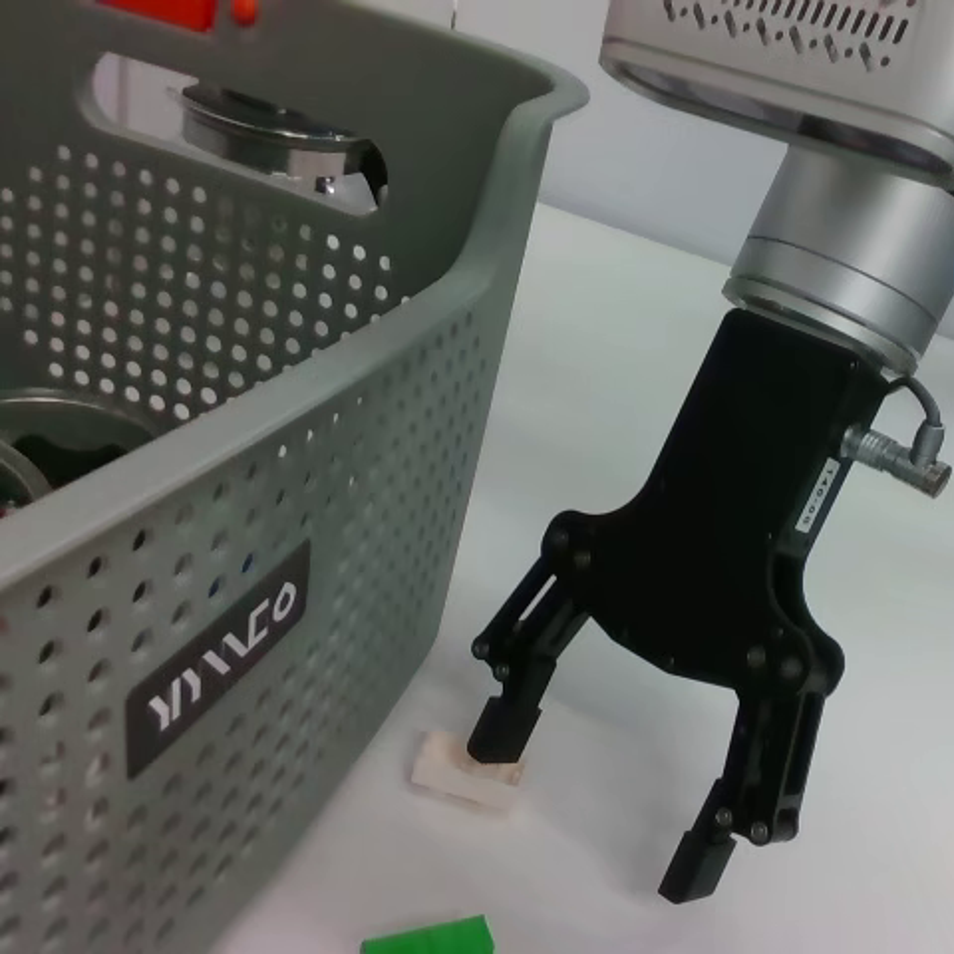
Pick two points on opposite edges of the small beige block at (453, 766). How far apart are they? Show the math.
True span ~ 3.1 cm
Edges: (416, 754), (517, 789)
Apparent span = sqrt((517 - 416)**2 + (789 - 754)**2) = 107 px
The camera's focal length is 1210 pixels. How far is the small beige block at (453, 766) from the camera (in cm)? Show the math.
Depth = focal length * true span / apparent span = 1210 * 3.1 / 107 = 35.1 cm
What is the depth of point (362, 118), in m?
0.38
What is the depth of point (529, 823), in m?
0.35
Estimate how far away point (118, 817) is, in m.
0.22
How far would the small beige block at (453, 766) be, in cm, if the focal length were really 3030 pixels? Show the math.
Depth = focal length * true span / apparent span = 3030 * 3.1 / 107 = 87.8 cm
